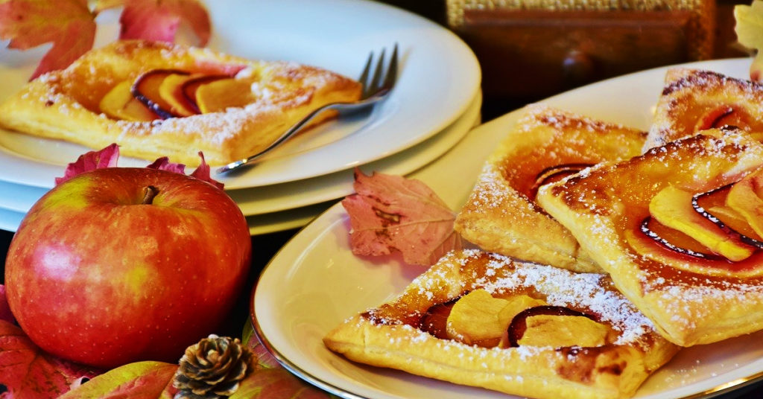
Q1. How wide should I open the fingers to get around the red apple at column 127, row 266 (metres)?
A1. 0.074

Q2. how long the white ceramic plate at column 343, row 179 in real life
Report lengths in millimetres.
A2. 174

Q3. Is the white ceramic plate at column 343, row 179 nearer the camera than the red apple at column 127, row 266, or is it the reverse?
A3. red apple

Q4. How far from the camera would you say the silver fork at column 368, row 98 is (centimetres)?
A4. 52.1

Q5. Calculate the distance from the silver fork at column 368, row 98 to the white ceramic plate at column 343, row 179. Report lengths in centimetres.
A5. 8.2

